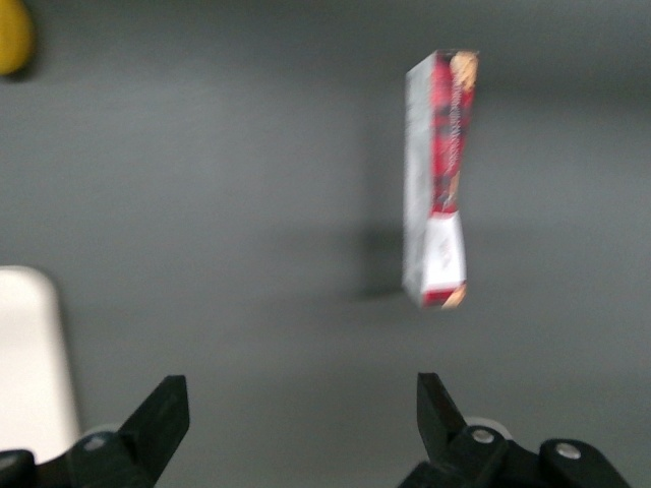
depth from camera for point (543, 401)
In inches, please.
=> 20.2in
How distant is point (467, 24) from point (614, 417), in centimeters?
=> 53.4cm
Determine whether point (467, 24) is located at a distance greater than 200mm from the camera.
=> yes
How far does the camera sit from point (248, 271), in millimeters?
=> 440mm
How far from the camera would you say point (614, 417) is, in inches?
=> 20.9in
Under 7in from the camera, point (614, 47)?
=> no
